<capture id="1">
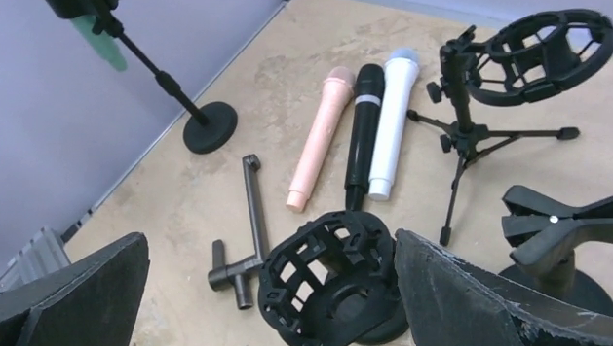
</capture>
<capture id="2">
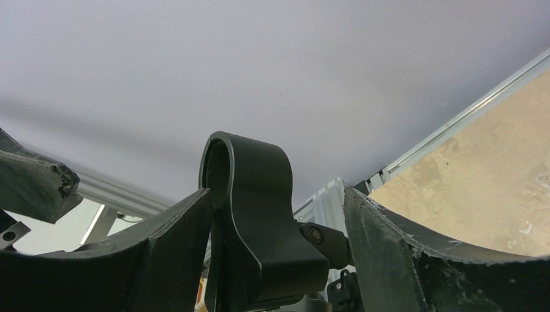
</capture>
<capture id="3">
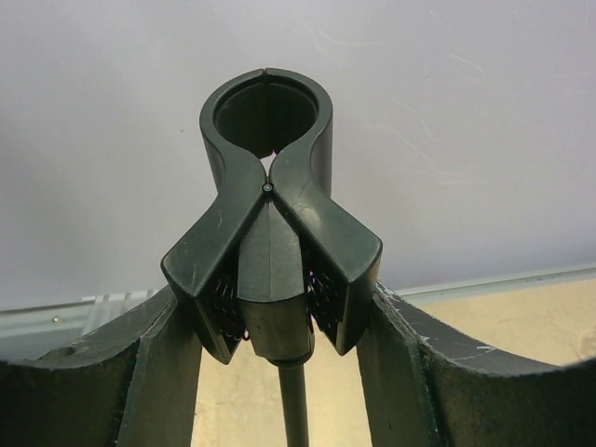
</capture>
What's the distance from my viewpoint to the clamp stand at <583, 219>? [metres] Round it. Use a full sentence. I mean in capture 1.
Looking through the camera, the clamp stand at <583, 219> is about 0.24 m away.
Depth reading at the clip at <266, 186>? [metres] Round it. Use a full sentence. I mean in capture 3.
Along the camera's viewing axis, the clip at <266, 186> is 0.11 m out.
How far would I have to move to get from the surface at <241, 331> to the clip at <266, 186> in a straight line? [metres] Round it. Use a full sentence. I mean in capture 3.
The segment joining the surface at <241, 331> and the clip at <266, 186> has a length of 0.04 m.
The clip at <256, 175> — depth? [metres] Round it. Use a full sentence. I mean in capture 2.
The clip at <256, 175> lies at roughly 0.15 m from the camera.
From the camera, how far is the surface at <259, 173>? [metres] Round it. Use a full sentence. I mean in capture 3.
Looking through the camera, the surface at <259, 173> is about 0.11 m away.
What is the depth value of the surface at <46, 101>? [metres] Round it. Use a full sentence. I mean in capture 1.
Relative to the camera, the surface at <46, 101> sits at a depth of 0.70 m.
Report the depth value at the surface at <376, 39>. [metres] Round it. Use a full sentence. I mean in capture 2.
The surface at <376, 39> has a depth from the camera of 0.40 m.
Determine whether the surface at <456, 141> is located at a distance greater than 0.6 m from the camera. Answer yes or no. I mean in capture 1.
no
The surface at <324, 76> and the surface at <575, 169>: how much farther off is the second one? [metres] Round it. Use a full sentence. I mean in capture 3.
The difference in camera distance, the surface at <575, 169> minus the surface at <324, 76>, is 0.10 m.
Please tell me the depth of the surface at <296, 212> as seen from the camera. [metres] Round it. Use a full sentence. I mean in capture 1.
Measured from the camera, the surface at <296, 212> is 0.60 m away.
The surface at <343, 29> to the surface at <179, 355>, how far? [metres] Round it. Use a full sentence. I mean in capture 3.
The surface at <179, 355> lies at a distance from the surface at <343, 29> of about 0.37 m.
